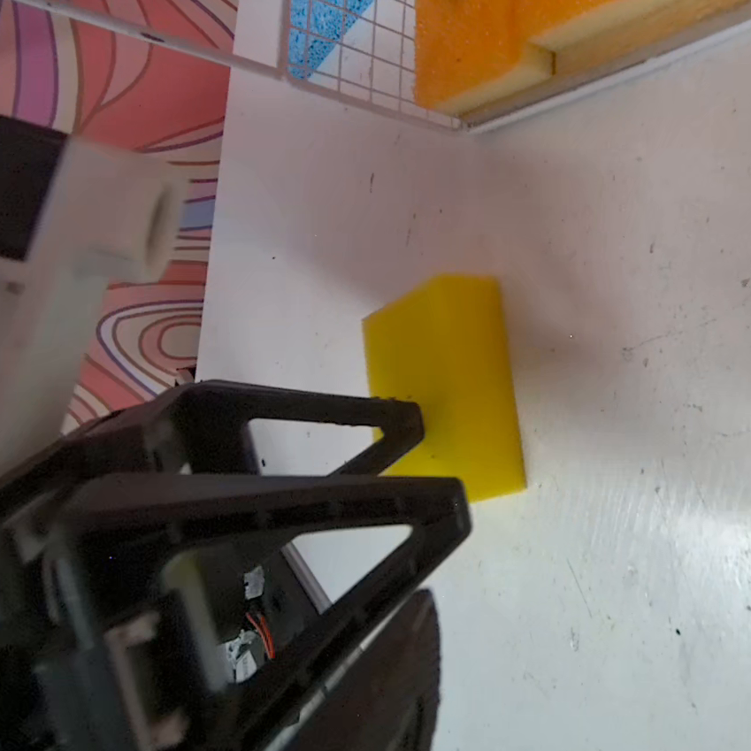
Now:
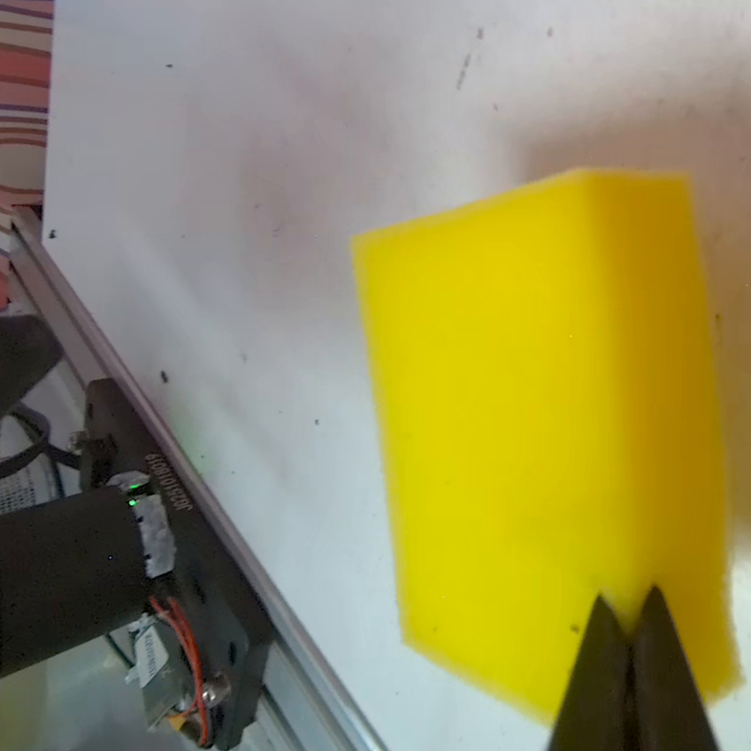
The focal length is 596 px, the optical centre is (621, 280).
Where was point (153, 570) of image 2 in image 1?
[249, 594]
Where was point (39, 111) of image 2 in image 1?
[197, 302]
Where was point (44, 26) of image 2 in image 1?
[204, 246]
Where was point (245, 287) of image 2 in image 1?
[310, 387]
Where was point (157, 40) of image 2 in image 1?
[267, 244]
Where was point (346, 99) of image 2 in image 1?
[359, 262]
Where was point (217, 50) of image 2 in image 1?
[298, 245]
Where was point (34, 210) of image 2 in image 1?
[190, 371]
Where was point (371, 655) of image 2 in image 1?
hidden
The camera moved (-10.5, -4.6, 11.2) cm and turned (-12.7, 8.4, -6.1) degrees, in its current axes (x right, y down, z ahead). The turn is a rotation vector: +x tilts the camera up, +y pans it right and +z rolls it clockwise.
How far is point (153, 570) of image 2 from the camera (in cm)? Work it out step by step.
In image 1: (249, 594)
Lens distortion: small, but non-square pixels can throw off triangulation
Estimated depth ~ 27.5 cm
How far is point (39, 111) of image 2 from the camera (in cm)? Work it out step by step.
In image 1: (197, 302)
Lens distortion: small, but non-square pixels can throw off triangulation
Estimated depth ~ 43.2 cm
